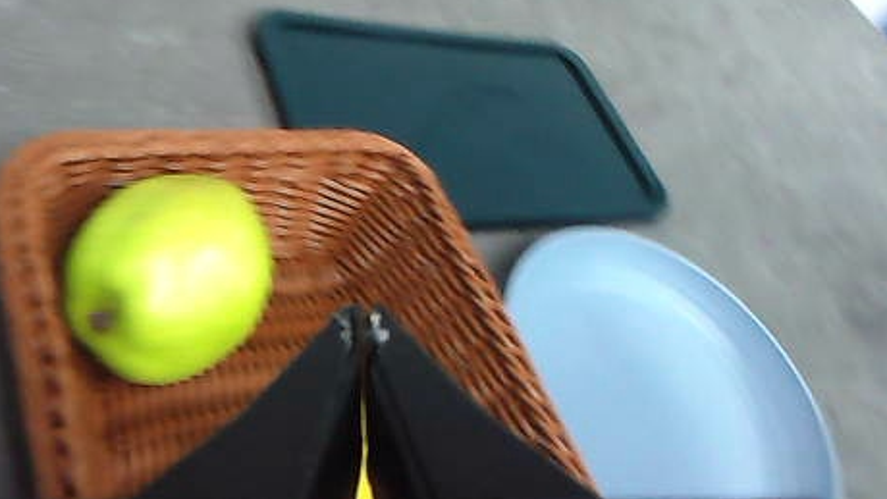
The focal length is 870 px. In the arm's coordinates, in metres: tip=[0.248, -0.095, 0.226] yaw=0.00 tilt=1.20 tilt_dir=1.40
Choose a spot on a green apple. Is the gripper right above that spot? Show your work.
Green apple: pixel (170, 259)
Where the gripper would land: below the picture
Offset right in the picture ~ -0.012 m
Offset up in the picture ~ 0.114 m
Picture right, in the arm's axes = (cos(yaw), sin(yaw)) = (cos(0.00), sin(0.00)) = (1.000, 0.000)
Picture up, in the arm's axes = (-sin(yaw), cos(yaw)) = (0.000, 1.000)
Move = offset right * picture right + offset up * picture up = -0.012 * (1.000, 0.000) + 0.114 * (0.000, 1.000) = (-0.012, 0.114) m
Goal = tip + move = (0.248, -0.095) + (-0.012, 0.114) = (0.236, 0.019) m
Distance to move = sqrt((-0.012)**2 + 0.114**2) = 0.115 m
Lined up (within 0.02 m)? 0.115 >= 0.02, so no
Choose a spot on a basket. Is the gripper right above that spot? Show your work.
Basket: pixel (363, 226)
Where the gripper would land: below the picture
Offset right in the picture ~ 0.081 m
Offset up in the picture ~ 0.203 m
Picture right, in the arm's axes = (cos(yaw), sin(yaw)) = (cos(0.00), sin(0.00)) = (1.000, 0.000)
Picture up, in the arm's axes = (-sin(yaw), cos(yaw)) = (0.000, 1.000)
Move = offset right * picture right + offset up * picture up = 0.081 * (1.000, 0.000) + 0.203 * (0.000, 1.000) = (0.081, 0.203) m
Goal = tip + move = (0.248, -0.095) + (0.081, 0.203) = (0.329, 0.108) m
Distance to move = sqrt(0.081**2 + 0.203**2) = 0.219 m
Lined up (within 0.02 m)? 0.219 >= 0.02, so no
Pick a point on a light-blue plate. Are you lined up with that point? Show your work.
Light-blue plate: pixel (685, 407)
Where the gripper would land: below the picture
Offset right in the picture ~ 0.285 m
Offset up in the picture ~ 0.173 m
Picture right, in the arm's axes = (cos(yaw), sin(yaw)) = (cos(0.00), sin(0.00)) = (1.000, 0.000)
Picture up, in the arm's axes = (-sin(yaw), cos(yaw)) = (0.000, 1.000)
Move = offset right * picture right + offset up * picture up = 0.285 * (1.000, 0.000) + 0.173 * (0.000, 1.000) = (0.285, 0.173) m
Goal = tip + move = (0.248, -0.095) + (0.285, 0.173) = (0.533, 0.078) m
Distance to move = sqrt(0.285**2 + 0.173**2) = 0.333 m
Lined up (within 0.02 m)? 0.333 >= 0.02, so no
